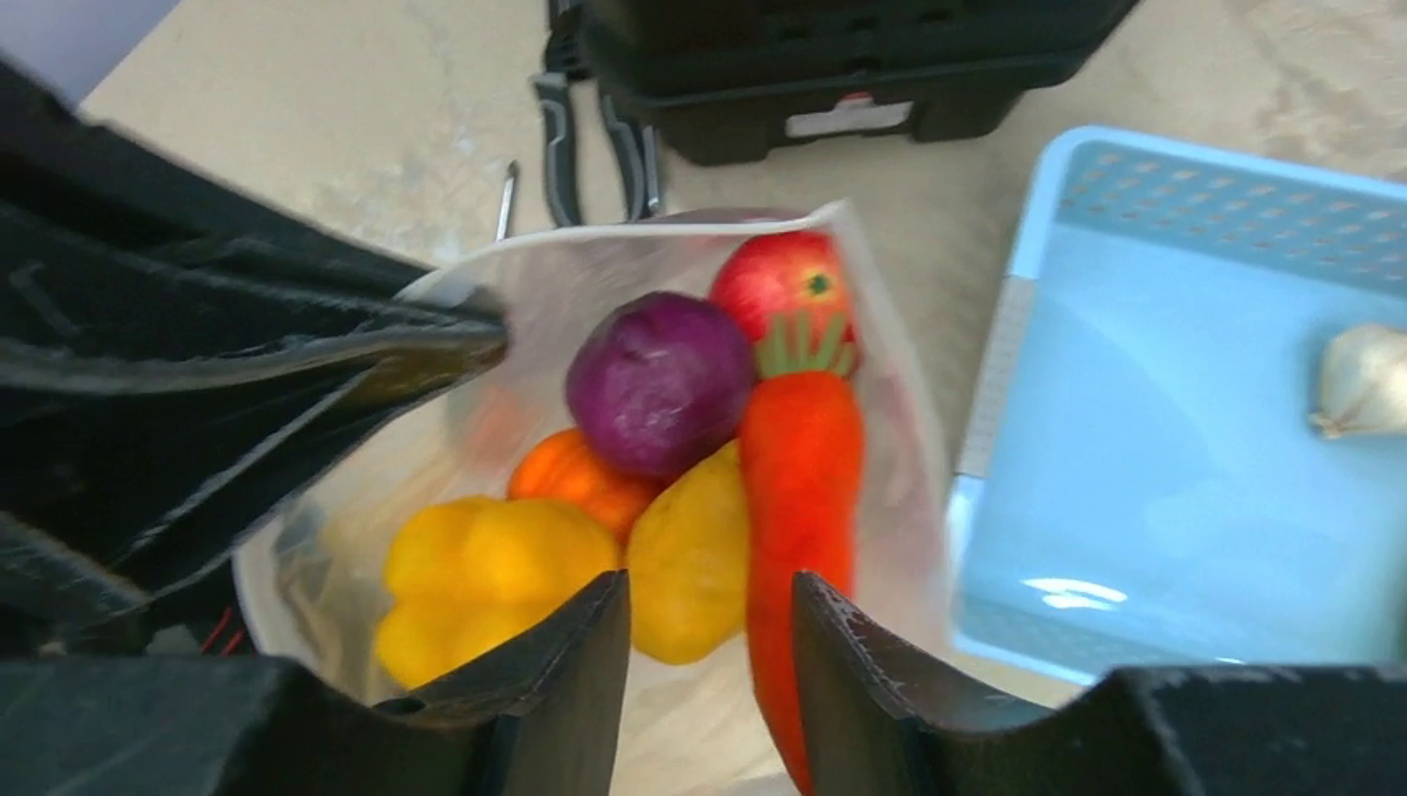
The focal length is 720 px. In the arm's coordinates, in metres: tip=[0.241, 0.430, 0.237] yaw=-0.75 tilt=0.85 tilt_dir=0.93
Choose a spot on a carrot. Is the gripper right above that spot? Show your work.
Carrot: at (818, 506)
Where the gripper would land: (740, 544)
Offset right in the picture ≈ 0.025 m
Offset up in the picture ≈ 0.014 m
Picture right, in the arm's axes = (cos(yaw), sin(yaw)) = (cos(-0.75), sin(-0.75)) = (0.732, -0.682)
Picture up, in the arm's axes = (-sin(yaw), cos(yaw)) = (0.682, 0.732)
Move = offset right × picture right + offset up × picture up = 0.025 × (0.732, -0.682) + 0.014 × (0.682, 0.732) = (0.028, -0.007) m
Goal = tip + move = (0.241, 0.430) + (0.028, -0.007) = (0.269, 0.423) m
Length of the move = √(0.028² + (-0.007)²) = 0.029 m
Lined up (within 0.02 m)? 0.029 ≥ 0.02, so no
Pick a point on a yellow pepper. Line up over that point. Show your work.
Yellow pepper: at (490, 559)
Where the gripper would land: (740, 544)
Offset right in the picture ≈ -0.074 m
Offset up in the picture ≈ -0.002 m
Picture right, in the arm's axes = (cos(yaw), sin(yaw)) = (cos(-0.75), sin(-0.75)) = (0.732, -0.682)
Picture up, in the arm's axes = (-sin(yaw), cos(yaw)) = (0.682, 0.732)
Move = offset right × picture right + offset up × picture up = -0.074 × (0.732, -0.682) + (-0.002) × (0.682, 0.732) = (-0.056, 0.049) m
Goal = tip + move = (0.241, 0.430) + (-0.056, 0.049) = (0.185, 0.479) m
Length of the move = √((-0.056)² + 0.049²) = 0.074 m
Lined up to begin with (within 0.02 m)? 0.074 ≥ 0.02, so no
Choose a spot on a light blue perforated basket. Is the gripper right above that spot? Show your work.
Light blue perforated basket: at (1180, 534)
Where the gripper would land: (740, 544)
Offset right in the picture ≈ 0.202 m
Offset up in the picture ≈ -0.006 m
Picture right, in the arm's axes = (cos(yaw), sin(yaw)) = (cos(-0.75), sin(-0.75)) = (0.732, -0.682)
Picture up, in the arm's axes = (-sin(yaw), cos(yaw)) = (0.682, 0.732)
Move = offset right × picture right + offset up × picture up = 0.202 × (0.732, -0.682) + (-0.006) × (0.682, 0.732) = (0.144, -0.142) m
Goal = tip + move = (0.241, 0.430) + (0.144, -0.142) = (0.385, 0.288) m
Length of the move = √(0.144² + (-0.142)²) = 0.202 m
Lined up (within 0.02 m)? 0.202 ≥ 0.02, so no
